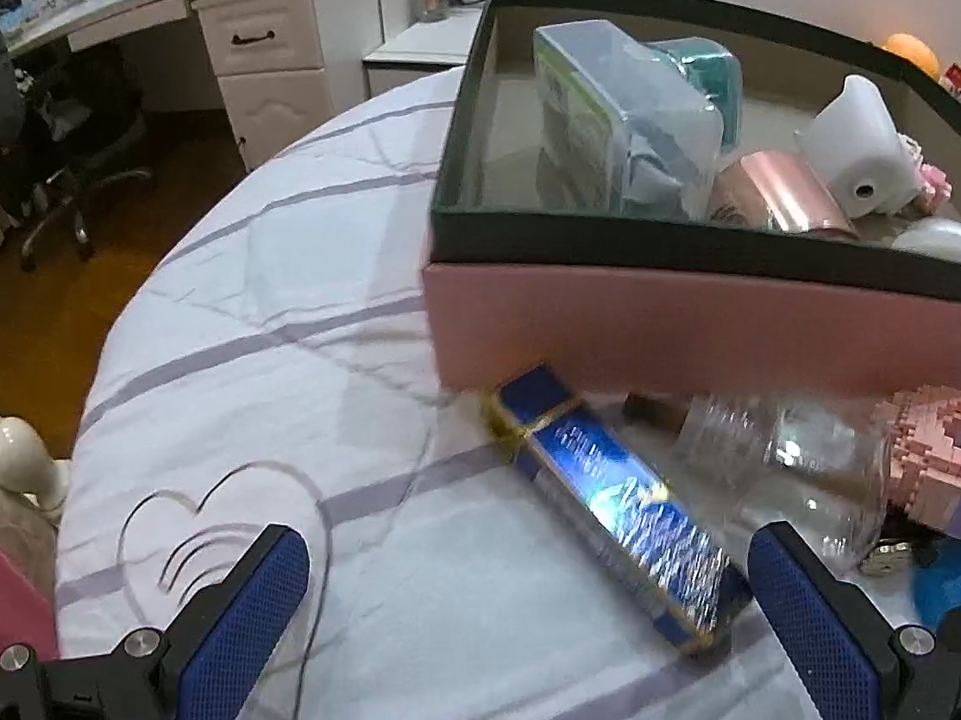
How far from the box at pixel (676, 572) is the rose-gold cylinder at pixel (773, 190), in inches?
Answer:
4.5 inches
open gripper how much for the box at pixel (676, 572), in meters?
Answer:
0.022 meters
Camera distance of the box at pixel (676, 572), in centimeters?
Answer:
10.5 centimeters
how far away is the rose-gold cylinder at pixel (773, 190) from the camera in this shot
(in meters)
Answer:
0.142 meters
